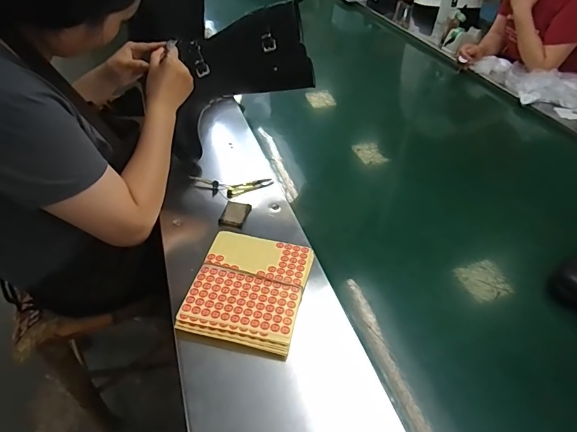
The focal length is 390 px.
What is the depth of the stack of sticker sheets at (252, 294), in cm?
59.2
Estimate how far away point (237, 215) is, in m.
0.720
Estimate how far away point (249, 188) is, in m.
0.789
